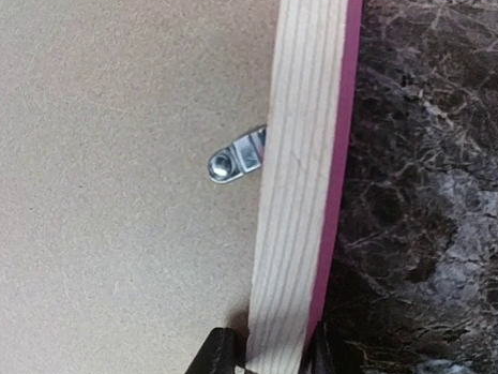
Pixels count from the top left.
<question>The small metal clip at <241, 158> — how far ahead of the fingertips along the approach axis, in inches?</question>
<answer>approx. 0.7 in</answer>
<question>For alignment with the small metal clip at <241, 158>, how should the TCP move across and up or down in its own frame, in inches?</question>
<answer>0.3 in to the left, then 1.9 in up</answer>
